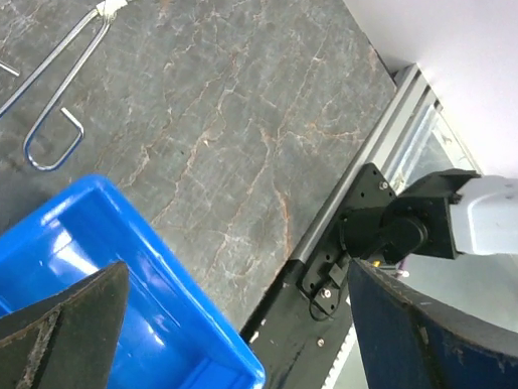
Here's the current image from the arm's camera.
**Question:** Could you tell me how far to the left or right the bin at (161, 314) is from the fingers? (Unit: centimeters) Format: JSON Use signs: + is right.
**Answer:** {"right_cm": -6.7}

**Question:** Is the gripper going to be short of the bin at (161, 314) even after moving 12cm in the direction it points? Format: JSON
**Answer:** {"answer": false}

